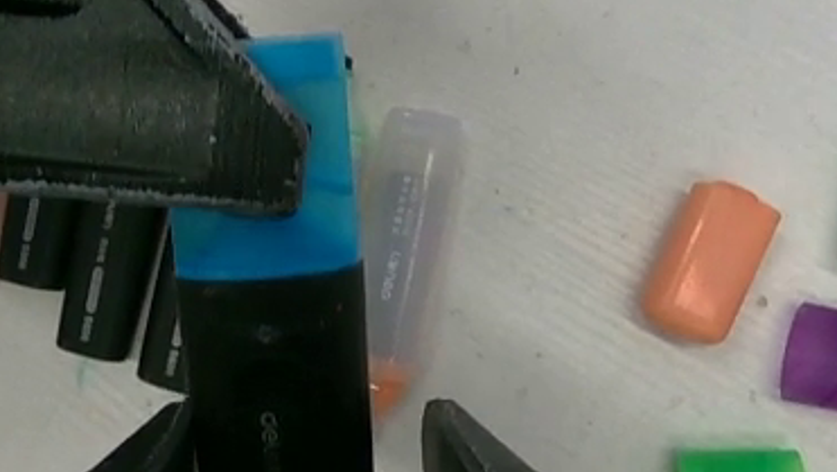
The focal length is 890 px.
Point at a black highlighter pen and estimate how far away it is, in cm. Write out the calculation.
Location: (269, 290)
Endpoints: (190, 388), (365, 373)
Size in the image = √((365 - 190)² + (388 - 373)²) = 176 px
Real size ≈ 2.5 cm
Depth = focal length · real size / size in the image = 890 · 2.5 / 176 = 12.6 cm
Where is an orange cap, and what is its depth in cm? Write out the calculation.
Location: (720, 233)
Endpoints: (673, 335), (743, 188)
Size in the image = √((743 - 673)² + (335 - 188)²) = 163 px
Real size ≈ 4.2 cm
Depth = focal length · real size / size in the image = 890 · 4.2 / 163 = 22.9 cm
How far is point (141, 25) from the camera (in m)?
0.108
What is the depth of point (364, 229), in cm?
25.8
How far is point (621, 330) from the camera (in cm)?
25.1
